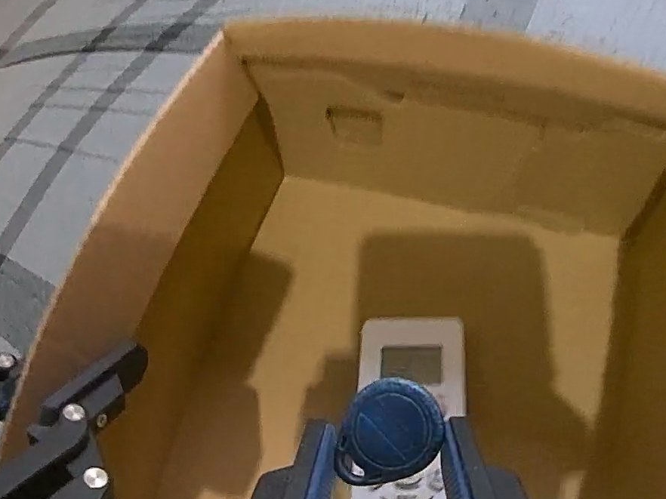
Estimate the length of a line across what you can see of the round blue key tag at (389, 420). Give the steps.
Real size ≈ 2.8 cm
Edge pixels: (387, 378), (393, 480)
Size in pixels = √((393 - 387)² + (480 - 378)²) = 102 px
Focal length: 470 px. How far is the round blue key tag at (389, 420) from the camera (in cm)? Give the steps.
Depth = focal length × real size / size in pixels = 470 × 2.8 / 102 = 12.9 cm
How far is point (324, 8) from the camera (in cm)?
34.6
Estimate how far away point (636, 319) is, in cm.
20.2
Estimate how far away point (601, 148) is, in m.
0.178
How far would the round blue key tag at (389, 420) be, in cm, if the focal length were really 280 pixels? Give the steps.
Depth = focal length × real size / size in pixels = 280 × 2.8 / 102 = 7.7 cm
